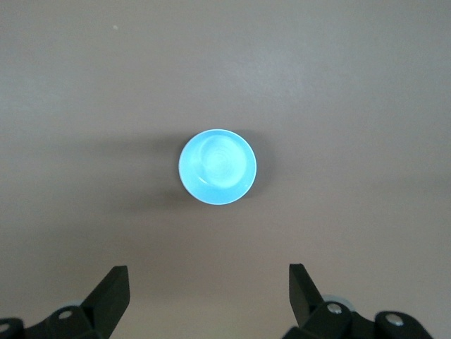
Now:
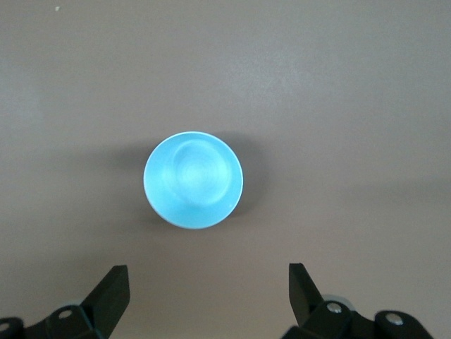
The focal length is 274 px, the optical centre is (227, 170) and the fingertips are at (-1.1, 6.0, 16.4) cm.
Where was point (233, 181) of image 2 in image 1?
[248, 169]
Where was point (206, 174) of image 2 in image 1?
[225, 163]
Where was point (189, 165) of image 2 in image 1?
[212, 155]
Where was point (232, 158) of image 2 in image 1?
[249, 151]
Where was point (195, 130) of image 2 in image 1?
[219, 128]
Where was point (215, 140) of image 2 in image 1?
[235, 136]
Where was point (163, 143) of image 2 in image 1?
[195, 138]
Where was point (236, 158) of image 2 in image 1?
[252, 151]
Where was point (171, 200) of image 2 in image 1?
[197, 182]
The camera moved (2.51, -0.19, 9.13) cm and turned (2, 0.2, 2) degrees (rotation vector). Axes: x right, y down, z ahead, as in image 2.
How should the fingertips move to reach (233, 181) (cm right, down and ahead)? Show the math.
Same point in image 1: (248, 169)
Lens distortion: small
With the camera's turn undone = (248, 169) rotated by (-2, -0.2, -2) degrees = (247, 178)
Parallax in x = 247 - 233 = 14 px
Pixels from centre = 247 - 227 = 20 px
Depth = (focal length × move right - pixels from centre × move ahead) / parallax = (274 × 2.51 - 20 × 9.13) / 14 = (687.74 - 182.6) / 14 = 505.14 / 14 = 36.1 cm
Right of the camera = (x - centre x) × depth / focal length = (233 - 227) × 36.1 / 274 = 0.8 cm
Down from the camera = (y - centre y) × depth / focal length = (181 - 170) × 36.1 / 274 = 1.4 cm
Offset = (right, down, depth) - fingertips = (0.8, 1.4, 36.1) - (-1.1, 6.0, 16.4) = (1.9, -4.6, 19.7) cm
Between the fingers? no
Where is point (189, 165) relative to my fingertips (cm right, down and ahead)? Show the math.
Same point in image 1: (212, 155)
Lens distortion: small
With the camera's turn undone = (212, 155) rotated by (-2, -0.2, -2) degrees = (211, 165)
Parallax in x = 211 - 189 = 22 px
Pixels from centre = 211 - 227 = -16 px
Depth = (focal length × move right - pixels from centre × move ahead) / parallax = (274 × 2.51 - (-16) × 9.13) / 22 = (687.74 - (-146.08)) / 22 = 833.82 / 22 = 37.9 cm
Right of the camera = (x - centre x) × depth / focal length = (189 - 227) × 37.9 / 274 = -5.3 cm
Down from the camera = (y - centre y) × depth / focal length = (165 - 170) × 37.9 / 274 = -0.7 cm
Offset = (right, down, depth) - fingertips = (-5.3, -0.7, 37.9) - (-1.1, 6.0, 16.4) = (-4.2, -6.7, 21.5) cm
Between the fingers? no
